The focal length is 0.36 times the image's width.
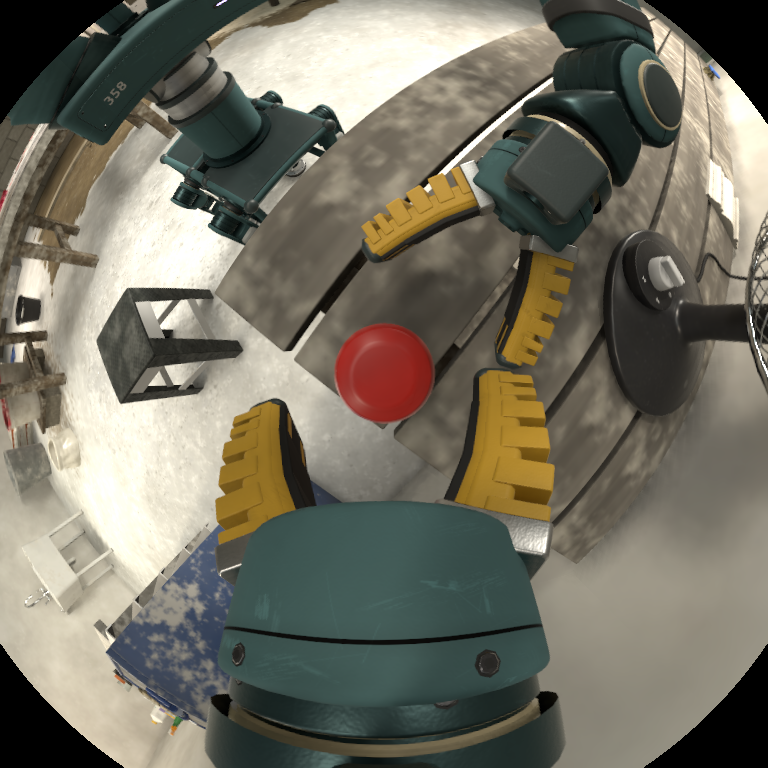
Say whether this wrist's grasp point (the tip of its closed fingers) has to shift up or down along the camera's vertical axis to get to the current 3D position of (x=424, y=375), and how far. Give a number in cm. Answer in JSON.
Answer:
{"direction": "up", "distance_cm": 2.2}

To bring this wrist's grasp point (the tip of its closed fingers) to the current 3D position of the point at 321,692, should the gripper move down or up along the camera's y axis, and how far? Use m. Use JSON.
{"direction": "down", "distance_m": 0.019}

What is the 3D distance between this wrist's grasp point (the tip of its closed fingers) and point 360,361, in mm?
53

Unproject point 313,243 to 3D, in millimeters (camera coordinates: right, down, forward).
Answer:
(-59, -118, 208)

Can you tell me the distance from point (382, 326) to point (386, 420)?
5.6 centimetres

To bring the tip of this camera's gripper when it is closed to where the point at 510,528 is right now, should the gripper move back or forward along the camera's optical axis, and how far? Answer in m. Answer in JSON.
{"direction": "back", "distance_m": 0.069}

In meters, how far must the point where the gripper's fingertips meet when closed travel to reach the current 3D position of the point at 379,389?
0.046

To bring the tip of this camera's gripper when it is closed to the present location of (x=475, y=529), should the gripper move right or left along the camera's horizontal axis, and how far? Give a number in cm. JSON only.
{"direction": "right", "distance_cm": 1.7}

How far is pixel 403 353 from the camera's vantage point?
157 mm

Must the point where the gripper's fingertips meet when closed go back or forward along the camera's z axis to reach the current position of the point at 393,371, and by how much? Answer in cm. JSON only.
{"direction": "forward", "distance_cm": 4.2}

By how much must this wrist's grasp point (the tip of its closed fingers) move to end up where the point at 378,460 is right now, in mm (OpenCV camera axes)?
(-20, 281, 942)

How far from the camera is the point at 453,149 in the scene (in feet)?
0.616

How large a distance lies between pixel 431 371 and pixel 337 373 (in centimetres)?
5.6

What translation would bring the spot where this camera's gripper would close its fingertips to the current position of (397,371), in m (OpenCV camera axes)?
(0.009, -0.024, 0.042)

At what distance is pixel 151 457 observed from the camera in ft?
3.731

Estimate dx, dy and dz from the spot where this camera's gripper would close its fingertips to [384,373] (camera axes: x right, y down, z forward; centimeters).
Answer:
(0.1, -2.3, 4.3)

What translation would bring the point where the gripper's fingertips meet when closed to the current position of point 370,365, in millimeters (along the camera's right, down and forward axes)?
(-7, -27, 42)

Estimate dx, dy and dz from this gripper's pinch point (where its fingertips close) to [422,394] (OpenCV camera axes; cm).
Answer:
(2.4, -1.1, 4.6)

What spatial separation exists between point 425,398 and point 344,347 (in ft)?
0.187

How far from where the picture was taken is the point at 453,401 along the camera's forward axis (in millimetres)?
223
